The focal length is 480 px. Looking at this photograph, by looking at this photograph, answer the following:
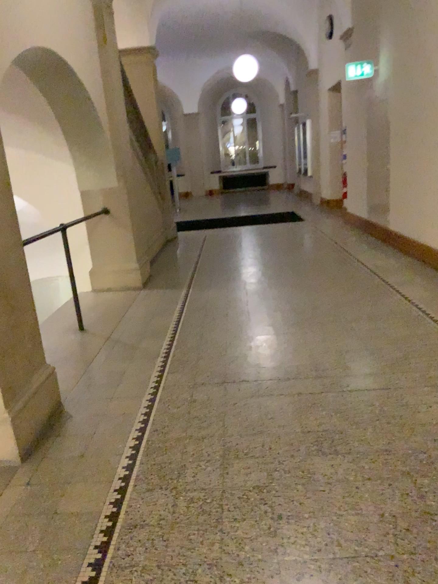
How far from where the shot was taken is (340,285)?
485 centimetres

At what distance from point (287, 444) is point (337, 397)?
548mm

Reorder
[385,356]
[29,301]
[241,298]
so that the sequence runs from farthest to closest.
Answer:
[241,298], [385,356], [29,301]

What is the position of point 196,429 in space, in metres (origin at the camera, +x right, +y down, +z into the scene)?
(-0.11, 0.75, 2.53)

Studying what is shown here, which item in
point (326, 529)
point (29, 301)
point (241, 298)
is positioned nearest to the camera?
point (326, 529)

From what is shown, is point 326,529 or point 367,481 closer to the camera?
point 326,529

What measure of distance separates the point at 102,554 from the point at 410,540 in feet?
3.63

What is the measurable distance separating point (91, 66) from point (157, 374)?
3.11 metres

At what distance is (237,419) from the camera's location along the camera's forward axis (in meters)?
2.58

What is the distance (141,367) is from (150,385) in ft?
1.04

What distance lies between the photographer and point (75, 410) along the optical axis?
281 centimetres

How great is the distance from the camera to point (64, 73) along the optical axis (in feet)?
13.8

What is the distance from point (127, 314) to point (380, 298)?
232 cm

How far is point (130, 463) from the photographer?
2.28 m

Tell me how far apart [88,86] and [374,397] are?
12.5 ft

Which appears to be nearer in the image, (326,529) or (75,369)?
(326,529)

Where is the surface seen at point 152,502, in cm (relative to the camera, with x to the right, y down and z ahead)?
(-27, 90, 200)

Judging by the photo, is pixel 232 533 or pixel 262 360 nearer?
pixel 232 533

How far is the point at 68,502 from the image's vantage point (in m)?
2.04

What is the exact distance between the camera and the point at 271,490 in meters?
2.02

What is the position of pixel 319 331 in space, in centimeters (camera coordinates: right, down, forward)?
(78, 35, 372)

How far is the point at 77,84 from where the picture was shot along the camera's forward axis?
176 inches

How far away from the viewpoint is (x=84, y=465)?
7.49 feet
